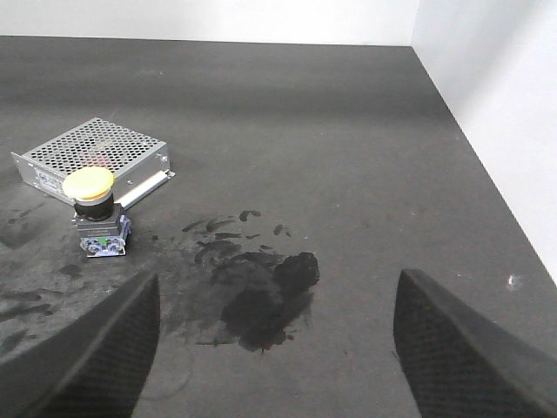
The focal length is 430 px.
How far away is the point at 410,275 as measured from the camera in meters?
0.114

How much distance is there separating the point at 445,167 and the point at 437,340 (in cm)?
43.9

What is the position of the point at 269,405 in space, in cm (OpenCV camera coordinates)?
(-0.5, 13.8, 28.3)

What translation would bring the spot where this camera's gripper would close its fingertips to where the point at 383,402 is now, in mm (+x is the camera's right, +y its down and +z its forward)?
(69, 107, 165)

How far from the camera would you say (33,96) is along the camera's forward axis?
633mm

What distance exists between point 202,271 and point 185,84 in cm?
39.1

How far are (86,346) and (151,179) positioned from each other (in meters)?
0.395

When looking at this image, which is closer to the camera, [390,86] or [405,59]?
[390,86]

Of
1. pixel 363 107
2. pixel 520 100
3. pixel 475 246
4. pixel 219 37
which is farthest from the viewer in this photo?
pixel 219 37

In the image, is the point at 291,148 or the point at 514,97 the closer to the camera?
the point at 514,97

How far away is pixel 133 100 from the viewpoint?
2.056ft

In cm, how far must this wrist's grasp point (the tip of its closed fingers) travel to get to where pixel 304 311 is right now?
22.9

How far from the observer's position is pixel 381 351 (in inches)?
12.37

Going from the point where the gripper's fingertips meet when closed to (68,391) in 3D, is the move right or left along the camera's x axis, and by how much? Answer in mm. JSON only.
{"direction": "left", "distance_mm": 33}

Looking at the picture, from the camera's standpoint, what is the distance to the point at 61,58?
29.26 inches

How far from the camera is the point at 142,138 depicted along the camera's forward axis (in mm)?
467

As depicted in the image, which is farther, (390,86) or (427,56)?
(427,56)

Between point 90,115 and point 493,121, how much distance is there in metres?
0.506

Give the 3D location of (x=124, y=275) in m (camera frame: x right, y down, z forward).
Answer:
(-0.130, 0.069, 0.367)

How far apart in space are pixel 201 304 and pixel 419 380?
26.1 cm

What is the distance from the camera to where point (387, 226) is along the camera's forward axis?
419 millimetres

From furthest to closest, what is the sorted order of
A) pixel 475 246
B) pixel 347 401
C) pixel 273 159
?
1. pixel 273 159
2. pixel 475 246
3. pixel 347 401

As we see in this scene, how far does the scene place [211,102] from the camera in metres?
0.626

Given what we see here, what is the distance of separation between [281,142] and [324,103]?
0.418 ft

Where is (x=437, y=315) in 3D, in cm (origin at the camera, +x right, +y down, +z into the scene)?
(3.5, 2.7, 9.5)

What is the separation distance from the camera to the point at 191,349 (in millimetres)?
314

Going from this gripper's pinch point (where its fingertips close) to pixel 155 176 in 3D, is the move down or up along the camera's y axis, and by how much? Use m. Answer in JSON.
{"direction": "up", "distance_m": 0.050}
